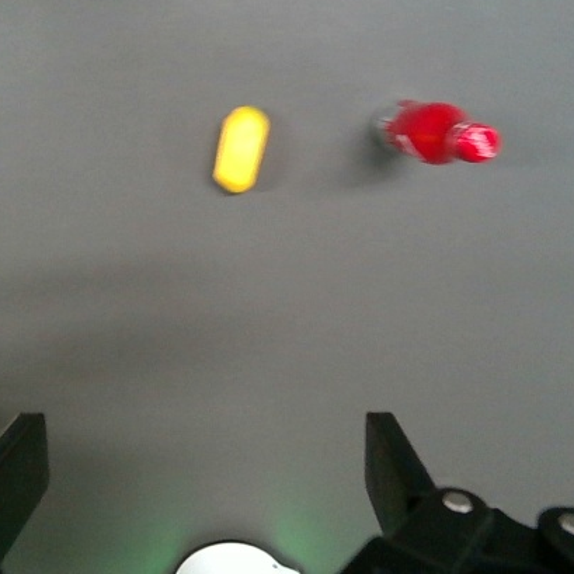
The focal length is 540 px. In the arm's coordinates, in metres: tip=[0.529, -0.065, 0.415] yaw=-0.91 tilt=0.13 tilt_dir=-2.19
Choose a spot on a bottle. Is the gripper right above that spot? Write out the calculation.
Bottle: at (434, 132)
Going straight down, the gripper lands at: (210, 190)
Offset right in the picture ≈ 0.177 m
Offset up in the picture ≈ 0.063 m
Picture right, in the arm's axes = (cos(yaw), sin(yaw)) = (cos(-0.91), sin(-0.91)) = (0.614, -0.790)
Picture up, in the arm's axes = (-sin(yaw), cos(yaw)) = (0.790, 0.614)
Move = offset right × picture right + offset up × picture up = 0.177 × (0.614, -0.790) + 0.063 × (0.790, 0.614) = (0.158, -0.101) m
Target = tip + move = (0.529, -0.065) + (0.158, -0.101) = (0.687, -0.166) m
Length of the move = √(0.158² + (-0.101)²) = 0.188 m
Lined up (within 0.02 m)? 0.188 ≥ 0.02, so no
